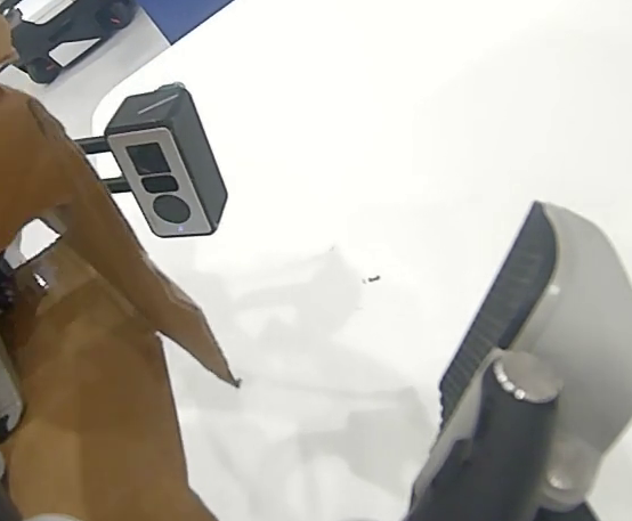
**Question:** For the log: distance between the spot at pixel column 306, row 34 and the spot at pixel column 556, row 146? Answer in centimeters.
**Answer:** It's about 29.0 cm.

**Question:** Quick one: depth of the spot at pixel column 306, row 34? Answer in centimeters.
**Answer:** Depth: 57.5 cm.

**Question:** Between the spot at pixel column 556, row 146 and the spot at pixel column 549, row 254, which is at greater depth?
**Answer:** the spot at pixel column 556, row 146

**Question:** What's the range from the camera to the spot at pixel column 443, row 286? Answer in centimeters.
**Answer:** Depth: 37.5 cm.

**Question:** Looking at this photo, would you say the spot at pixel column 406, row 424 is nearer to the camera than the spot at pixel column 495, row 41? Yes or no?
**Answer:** yes

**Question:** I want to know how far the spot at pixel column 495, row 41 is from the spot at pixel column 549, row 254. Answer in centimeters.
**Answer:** Approximately 42.9 cm.

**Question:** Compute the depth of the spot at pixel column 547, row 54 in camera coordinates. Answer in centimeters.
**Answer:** Roughly 44.2 cm.

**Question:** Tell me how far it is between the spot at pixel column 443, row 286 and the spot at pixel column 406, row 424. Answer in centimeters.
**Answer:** I'd say 8.9 cm.

